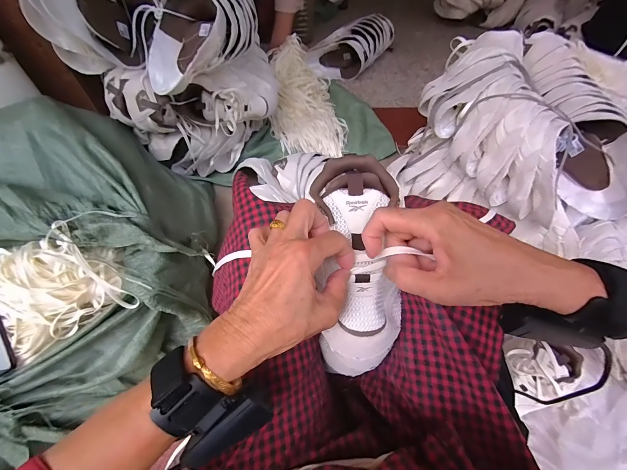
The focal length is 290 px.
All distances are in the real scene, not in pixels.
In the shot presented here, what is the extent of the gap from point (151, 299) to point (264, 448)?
13.85 inches

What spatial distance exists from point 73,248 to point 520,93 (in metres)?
0.836

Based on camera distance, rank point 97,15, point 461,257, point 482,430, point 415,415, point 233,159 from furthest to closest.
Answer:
point 233,159 > point 97,15 > point 415,415 > point 482,430 > point 461,257

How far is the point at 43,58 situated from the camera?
2.159ft

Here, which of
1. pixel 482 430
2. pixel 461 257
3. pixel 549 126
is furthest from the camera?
pixel 549 126

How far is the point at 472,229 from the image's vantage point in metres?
0.218

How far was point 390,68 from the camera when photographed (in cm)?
117.4

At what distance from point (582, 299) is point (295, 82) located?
3.267 ft

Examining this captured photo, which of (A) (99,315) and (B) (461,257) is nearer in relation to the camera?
(B) (461,257)

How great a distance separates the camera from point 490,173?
545 mm

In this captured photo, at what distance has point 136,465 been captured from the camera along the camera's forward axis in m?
0.176

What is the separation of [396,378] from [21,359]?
60.3 cm

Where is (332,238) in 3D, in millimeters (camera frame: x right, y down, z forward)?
(17, 3, 253)

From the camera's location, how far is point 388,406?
31.3 centimetres

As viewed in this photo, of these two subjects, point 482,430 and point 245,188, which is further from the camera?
point 245,188

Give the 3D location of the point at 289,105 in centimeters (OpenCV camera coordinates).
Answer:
(-7.7, -42.9, 94.4)

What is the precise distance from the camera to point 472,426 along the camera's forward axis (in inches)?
10.45

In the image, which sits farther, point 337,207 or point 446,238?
point 337,207

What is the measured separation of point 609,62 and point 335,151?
948 mm

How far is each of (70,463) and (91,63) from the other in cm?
79.6

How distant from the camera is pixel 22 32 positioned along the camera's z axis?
0.611 metres

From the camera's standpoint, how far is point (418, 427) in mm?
291

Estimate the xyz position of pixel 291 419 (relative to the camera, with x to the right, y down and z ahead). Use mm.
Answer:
(-22, 187, 290)
